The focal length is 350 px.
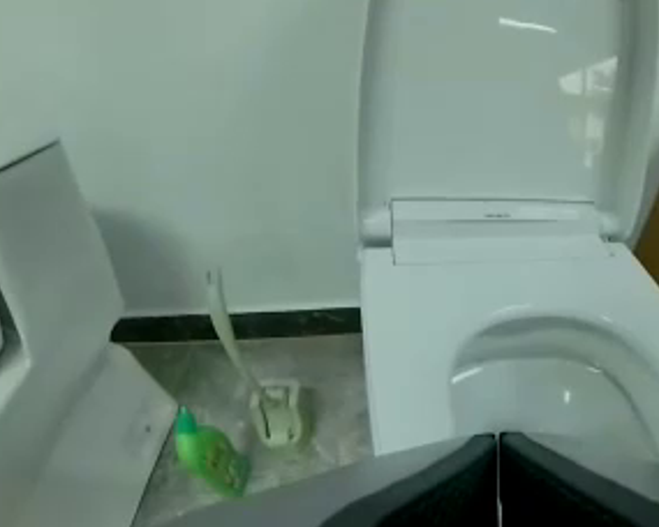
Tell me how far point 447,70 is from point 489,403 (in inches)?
17.53

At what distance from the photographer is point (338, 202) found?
0.71 m

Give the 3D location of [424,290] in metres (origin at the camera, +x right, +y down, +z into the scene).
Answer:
(0.096, 0.028, 0.358)

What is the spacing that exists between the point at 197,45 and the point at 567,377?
0.79 meters

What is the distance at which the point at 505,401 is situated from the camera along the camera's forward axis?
1.411 feet

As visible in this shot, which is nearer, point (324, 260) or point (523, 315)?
point (523, 315)

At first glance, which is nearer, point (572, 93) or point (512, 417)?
point (572, 93)

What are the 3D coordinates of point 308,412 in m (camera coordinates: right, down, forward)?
(-0.056, 0.302, 0.722)

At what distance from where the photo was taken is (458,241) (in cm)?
40.5

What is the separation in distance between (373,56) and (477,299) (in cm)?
29.4

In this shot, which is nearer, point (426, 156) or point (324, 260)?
point (426, 156)

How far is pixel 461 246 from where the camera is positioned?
0.40 metres

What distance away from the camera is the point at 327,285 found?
84.1cm

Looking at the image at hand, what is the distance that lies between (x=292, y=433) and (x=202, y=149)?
0.55 meters

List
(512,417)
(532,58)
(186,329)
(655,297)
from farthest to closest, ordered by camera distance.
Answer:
(186,329)
(512,417)
(532,58)
(655,297)

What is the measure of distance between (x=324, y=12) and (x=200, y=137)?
30.9 cm

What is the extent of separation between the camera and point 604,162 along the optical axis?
0.37 meters

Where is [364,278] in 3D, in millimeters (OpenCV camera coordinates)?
(36, 16, 379)

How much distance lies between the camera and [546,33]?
0.32 meters

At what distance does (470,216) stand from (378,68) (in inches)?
8.11

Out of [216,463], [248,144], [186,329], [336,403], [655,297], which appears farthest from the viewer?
[186,329]

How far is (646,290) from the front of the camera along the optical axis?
0.29 meters

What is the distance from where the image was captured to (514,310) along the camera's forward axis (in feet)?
1.06
